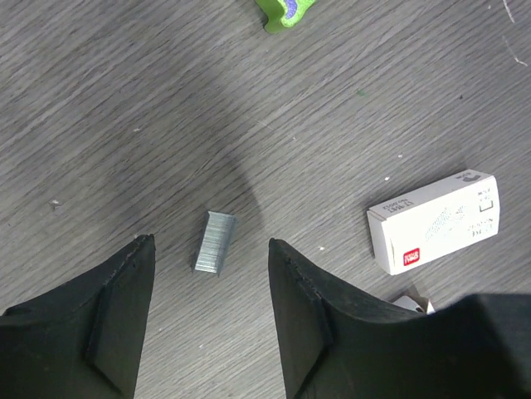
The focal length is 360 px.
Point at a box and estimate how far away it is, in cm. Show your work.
Pixel: (437, 219)
Opposite edges: (373, 245), (498, 196)
Size in pixels = √((498 - 373)² + (245 - 196)²) = 134 px
Physical size ≈ 5.8 cm
Distance = focal length × physical size / size in pixels = 360 × 5.8 / 134 = 15.6 cm
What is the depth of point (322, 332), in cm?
7.4
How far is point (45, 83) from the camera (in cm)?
13.1
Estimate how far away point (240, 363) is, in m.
0.189
